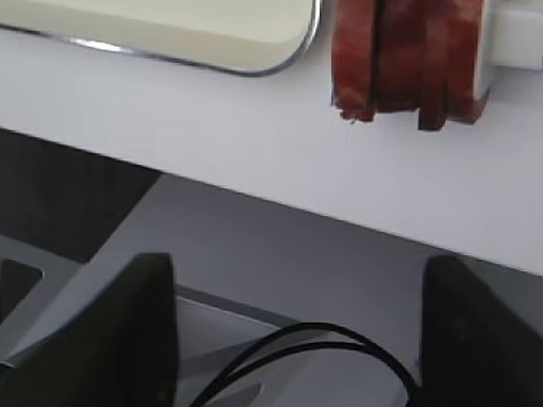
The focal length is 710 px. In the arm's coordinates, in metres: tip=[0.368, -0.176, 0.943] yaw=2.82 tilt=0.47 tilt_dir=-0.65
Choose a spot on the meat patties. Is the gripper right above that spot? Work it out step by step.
Meat patties: pixel (419, 28)
Spot straight below the gripper: (493, 106)
Gap right in the picture ≈ -0.016 m
Gap up in the picture ≈ 0.035 m
Picture right, in the arm's axes = (cos(yaw), sin(yaw)) = (cos(2.82), sin(2.82)) = (-0.949, 0.316)
Picture up, in the arm's axes = (-sin(yaw), cos(yaw)) = (-0.316, -0.949)
Move = gap right × picture right + gap up × picture up = -0.016 × (-0.949, 0.316) + 0.035 × (-0.316, -0.949) = (0.004, -0.038) m
New position = tip + move = (0.368, -0.176) + (0.004, -0.038) = (0.372, -0.214) m
Length of the move = √(0.004² + (-0.038)²) = 0.038 m
Lined up (within 0.02 m)? 0.038 ≥ 0.02, so no
